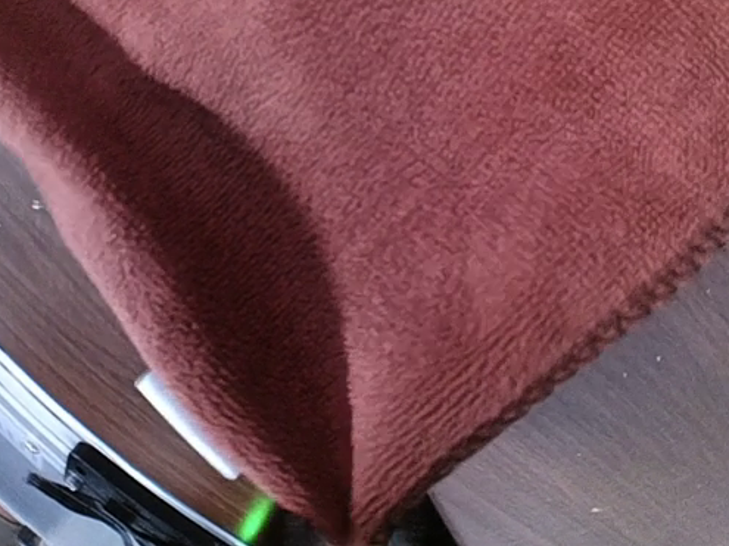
> Relative to the gripper, where exactly is the red cloth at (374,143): left/right, above/below, ahead/behind? (Unit: cm)
0 cm to the right; 7 cm up; 2 cm forward
